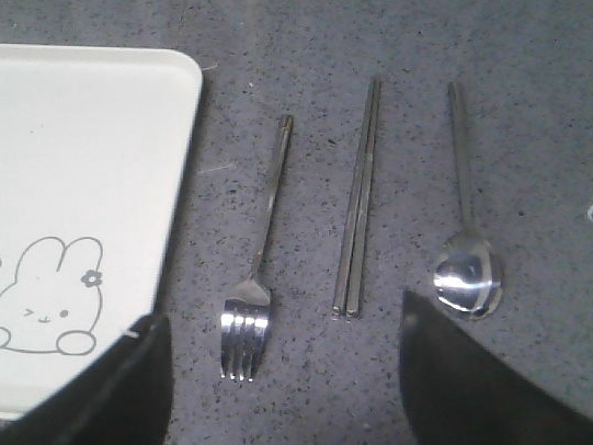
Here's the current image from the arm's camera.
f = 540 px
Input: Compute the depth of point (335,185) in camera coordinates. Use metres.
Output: 0.344 meters from the camera.
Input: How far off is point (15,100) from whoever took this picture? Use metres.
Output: Around 0.382 meters.
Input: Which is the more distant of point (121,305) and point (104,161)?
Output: Point (104,161), by depth.
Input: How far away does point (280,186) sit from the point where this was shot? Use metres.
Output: Around 0.344 meters.
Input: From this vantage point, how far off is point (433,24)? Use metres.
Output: 0.433 meters or so.
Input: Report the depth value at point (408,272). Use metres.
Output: Roughly 0.310 meters from the viewpoint.
